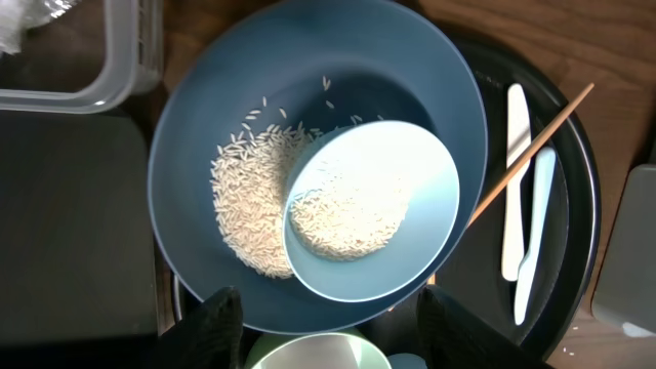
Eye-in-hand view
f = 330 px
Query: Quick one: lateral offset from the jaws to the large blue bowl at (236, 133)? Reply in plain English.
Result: 5.8 centimeters left, approximately.
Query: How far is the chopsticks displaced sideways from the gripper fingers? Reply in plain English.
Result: My estimate is 16.1 centimeters right.
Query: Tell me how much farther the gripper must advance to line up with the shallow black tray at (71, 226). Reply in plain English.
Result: 10.9 centimeters.
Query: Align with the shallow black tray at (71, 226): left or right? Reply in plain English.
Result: Looks like left.
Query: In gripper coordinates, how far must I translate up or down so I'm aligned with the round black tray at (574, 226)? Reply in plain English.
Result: The up/down move of the end effector in its own frame that lines it up with the round black tray at (574, 226) is 9.8 centimeters down.
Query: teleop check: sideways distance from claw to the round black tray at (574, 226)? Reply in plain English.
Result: 22.9 centimeters right, roughly.
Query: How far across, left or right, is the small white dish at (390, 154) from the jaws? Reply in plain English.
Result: I'd say 4.1 centimeters right.
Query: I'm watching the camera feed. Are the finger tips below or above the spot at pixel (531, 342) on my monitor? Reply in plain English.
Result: In the 2D image, the finger tips are above the spot at pixel (531, 342).
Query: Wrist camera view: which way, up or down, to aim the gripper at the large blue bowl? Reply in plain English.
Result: Shift up, then it points at the large blue bowl.
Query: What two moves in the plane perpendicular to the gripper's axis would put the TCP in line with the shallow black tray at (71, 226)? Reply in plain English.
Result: The sideways and vertical offset from the gripper's axis to the shallow black tray at (71, 226) is 16.8 centimeters left and 4.5 centimeters down.
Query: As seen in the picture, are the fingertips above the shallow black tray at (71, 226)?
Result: No.
